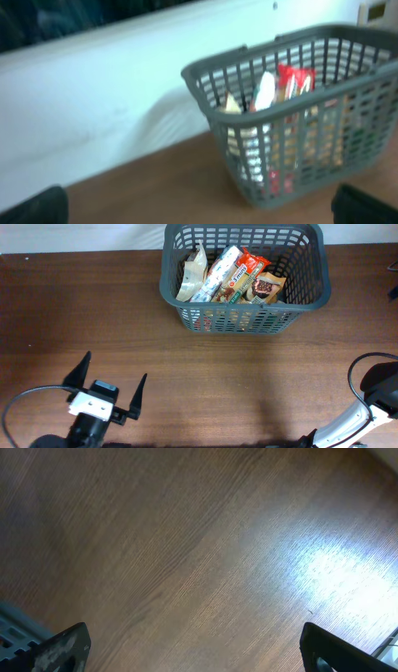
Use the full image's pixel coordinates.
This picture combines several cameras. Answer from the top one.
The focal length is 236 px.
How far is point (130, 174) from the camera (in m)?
0.690
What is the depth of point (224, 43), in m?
0.694
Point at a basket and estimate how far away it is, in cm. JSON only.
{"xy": [359, 129], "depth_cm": 42.8}
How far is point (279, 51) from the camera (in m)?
0.598
